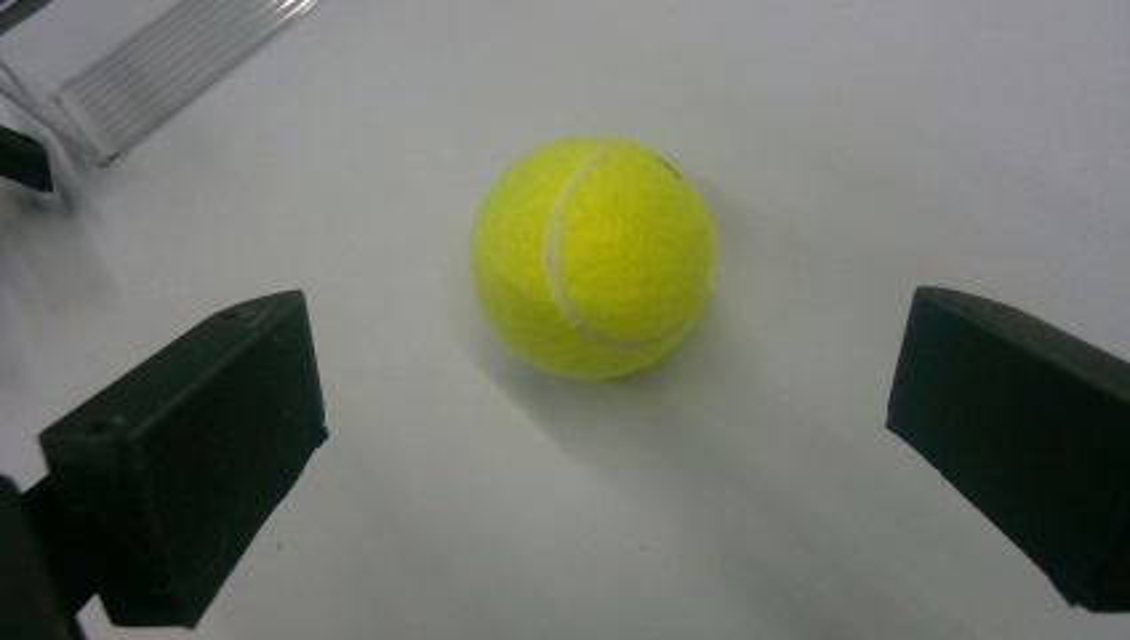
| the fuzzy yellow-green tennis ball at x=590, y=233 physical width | 6.0 centimeters. |
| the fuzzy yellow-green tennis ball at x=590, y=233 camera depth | 13.1 centimeters. |
